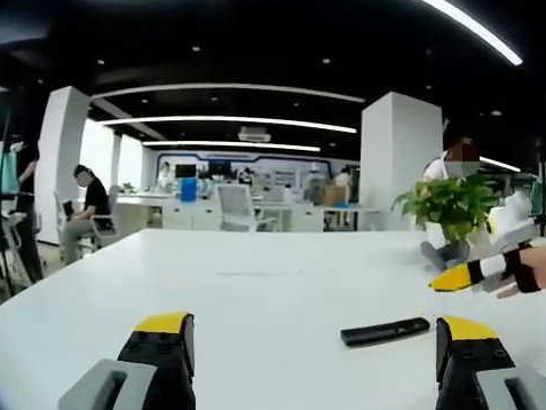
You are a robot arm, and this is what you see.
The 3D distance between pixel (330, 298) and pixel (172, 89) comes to one hundred sixty-six inches.
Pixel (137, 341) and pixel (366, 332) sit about thirteen inches from each other.
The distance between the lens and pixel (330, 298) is nineteen inches.
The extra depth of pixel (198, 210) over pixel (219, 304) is eighty-seven inches.
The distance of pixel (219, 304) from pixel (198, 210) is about ninety-one inches.
